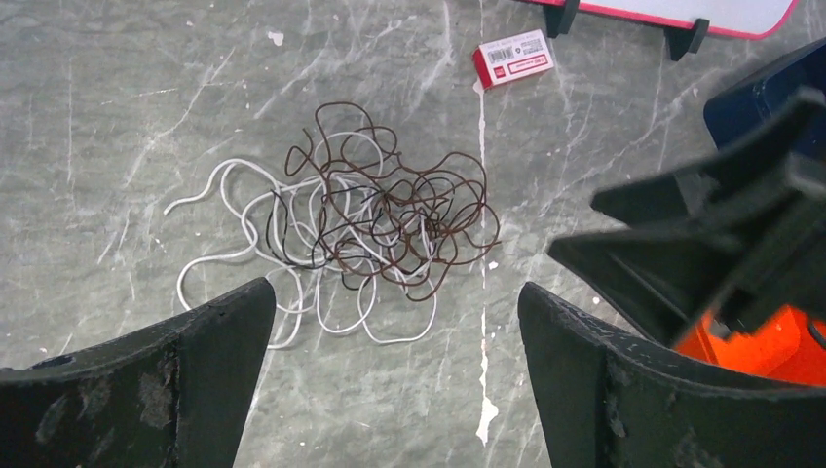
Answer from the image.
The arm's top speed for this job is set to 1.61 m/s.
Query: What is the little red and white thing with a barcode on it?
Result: A small box.
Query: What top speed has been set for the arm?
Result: 1.61 m/s
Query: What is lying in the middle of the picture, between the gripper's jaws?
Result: It is a loose tangle of dark brown, black and whitish cords or wires.
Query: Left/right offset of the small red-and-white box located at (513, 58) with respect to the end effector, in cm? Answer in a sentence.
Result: Centering the tool tip on the small red-and-white box located at (513, 58) calls for a sideways translation of 9.5 centimetres to the right.
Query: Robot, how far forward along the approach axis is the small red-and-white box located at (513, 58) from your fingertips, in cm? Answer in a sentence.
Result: The along-axis distance from the fingertips to the small red-and-white box located at (513, 58) works out to 28.2 centimetres.
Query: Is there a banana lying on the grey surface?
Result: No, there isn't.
